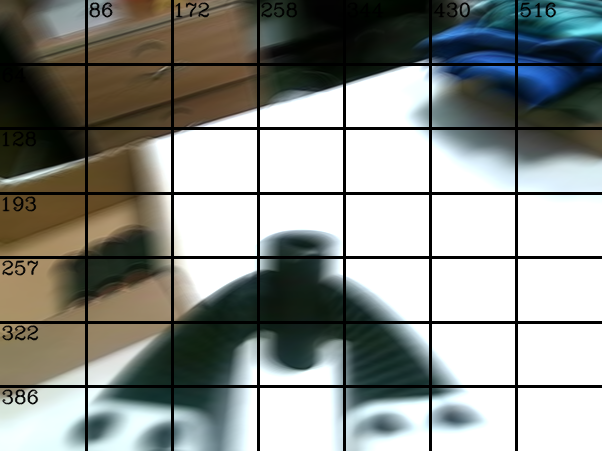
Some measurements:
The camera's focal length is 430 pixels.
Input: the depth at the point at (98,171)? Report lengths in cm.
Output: 33.8 cm
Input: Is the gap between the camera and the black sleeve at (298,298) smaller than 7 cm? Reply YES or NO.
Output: NO
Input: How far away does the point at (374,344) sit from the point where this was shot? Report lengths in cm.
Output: 10.5 cm
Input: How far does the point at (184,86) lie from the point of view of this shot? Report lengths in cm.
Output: 101.7 cm
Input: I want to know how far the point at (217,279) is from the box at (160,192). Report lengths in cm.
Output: 7.3 cm
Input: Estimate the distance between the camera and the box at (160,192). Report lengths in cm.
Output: 29.7 cm
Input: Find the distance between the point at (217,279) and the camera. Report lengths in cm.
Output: 29.2 cm
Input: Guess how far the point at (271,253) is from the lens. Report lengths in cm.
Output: 13.1 cm
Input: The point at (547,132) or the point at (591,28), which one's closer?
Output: the point at (591,28)
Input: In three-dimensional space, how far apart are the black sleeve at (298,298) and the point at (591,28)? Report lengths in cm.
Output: 26.7 cm
